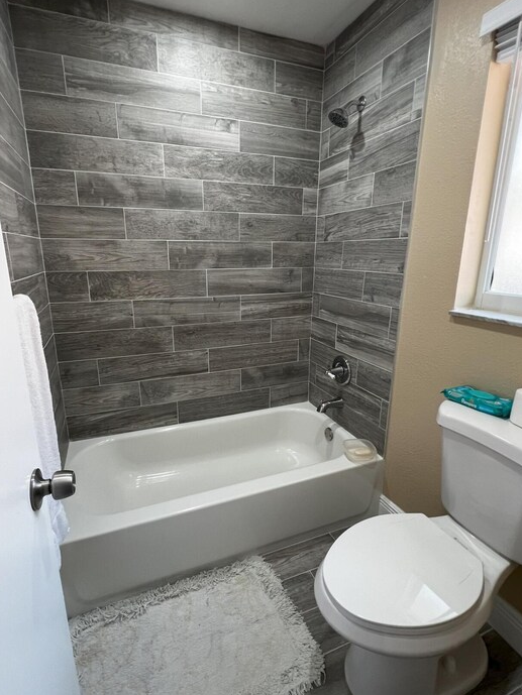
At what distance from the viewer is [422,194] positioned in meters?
1.47

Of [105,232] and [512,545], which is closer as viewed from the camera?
[512,545]

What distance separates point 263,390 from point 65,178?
1.63 m

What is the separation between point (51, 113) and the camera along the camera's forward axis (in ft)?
5.21

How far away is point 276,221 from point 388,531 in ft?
5.52

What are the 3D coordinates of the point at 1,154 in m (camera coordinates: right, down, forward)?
(-0.88, -0.65, 1.16)

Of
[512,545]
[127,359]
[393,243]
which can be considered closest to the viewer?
[512,545]

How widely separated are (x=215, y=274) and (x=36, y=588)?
5.52ft

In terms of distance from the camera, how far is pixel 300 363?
95.6 inches

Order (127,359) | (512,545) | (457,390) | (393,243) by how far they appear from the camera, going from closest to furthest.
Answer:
(512,545) → (457,390) → (393,243) → (127,359)

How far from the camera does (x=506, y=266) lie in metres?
1.33

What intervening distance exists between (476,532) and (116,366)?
1.81 meters

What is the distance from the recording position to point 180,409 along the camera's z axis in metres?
2.18

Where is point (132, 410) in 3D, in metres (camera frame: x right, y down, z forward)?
(-0.76, 0.37, 2.07)

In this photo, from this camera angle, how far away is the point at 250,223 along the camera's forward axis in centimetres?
205

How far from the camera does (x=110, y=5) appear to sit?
5.15 ft

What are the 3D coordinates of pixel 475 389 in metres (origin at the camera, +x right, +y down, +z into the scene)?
(0.78, 0.15, 1.32)

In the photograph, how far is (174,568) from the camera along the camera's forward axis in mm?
1497

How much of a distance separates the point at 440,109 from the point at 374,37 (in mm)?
609

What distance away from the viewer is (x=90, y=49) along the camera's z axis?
1588mm

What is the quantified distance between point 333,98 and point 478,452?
6.32 ft

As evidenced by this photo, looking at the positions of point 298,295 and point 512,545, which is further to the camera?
point 298,295

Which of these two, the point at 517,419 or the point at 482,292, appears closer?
the point at 517,419
